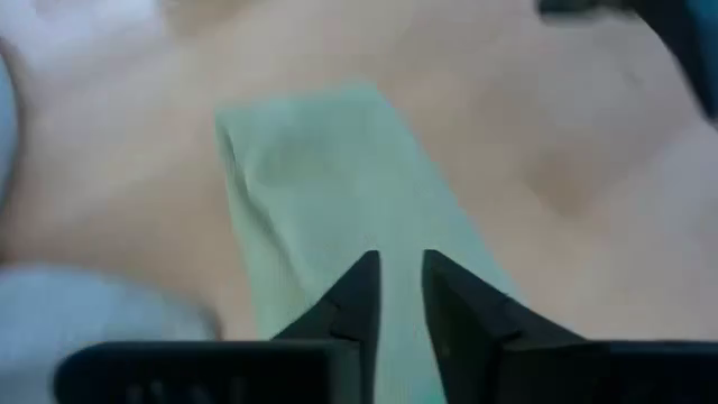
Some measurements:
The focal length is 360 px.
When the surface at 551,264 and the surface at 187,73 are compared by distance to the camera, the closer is the surface at 551,264.
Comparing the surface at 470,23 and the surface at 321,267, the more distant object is the surface at 470,23.
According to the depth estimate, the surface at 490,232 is 8.9 inches from the camera.
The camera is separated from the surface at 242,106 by 10.6 inches.
